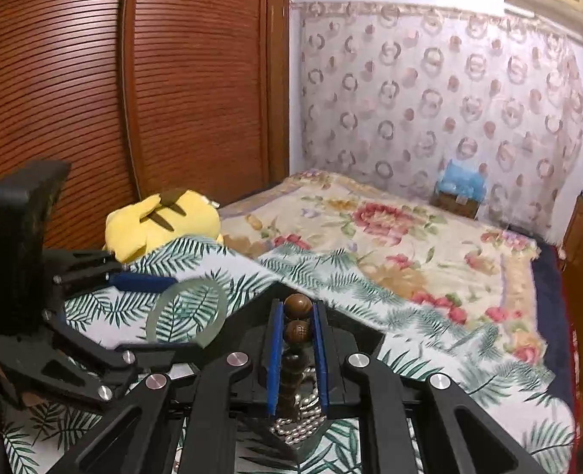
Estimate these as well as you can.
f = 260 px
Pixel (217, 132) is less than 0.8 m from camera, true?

no

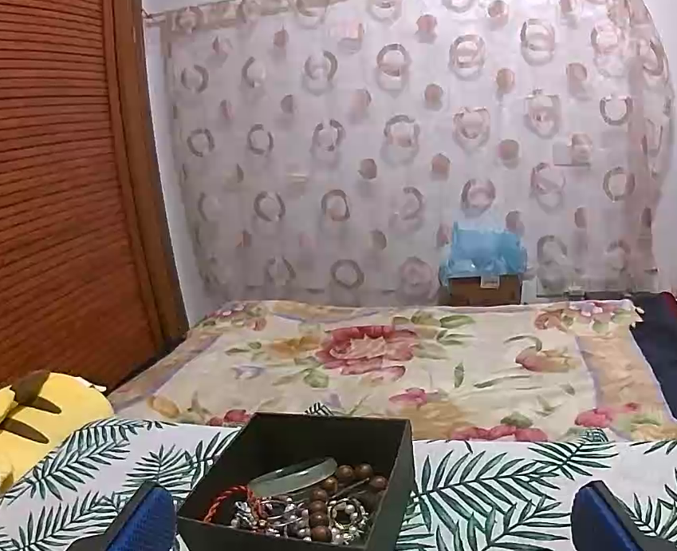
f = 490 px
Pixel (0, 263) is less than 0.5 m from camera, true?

no

